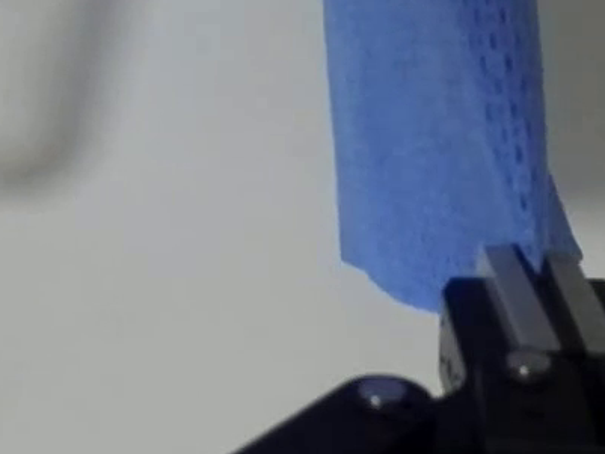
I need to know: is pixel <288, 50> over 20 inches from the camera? No
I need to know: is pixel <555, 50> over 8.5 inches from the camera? Yes
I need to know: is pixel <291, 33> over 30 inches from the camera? No
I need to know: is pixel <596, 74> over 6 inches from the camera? Yes
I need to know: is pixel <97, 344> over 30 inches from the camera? No
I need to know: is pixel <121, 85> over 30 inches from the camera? No
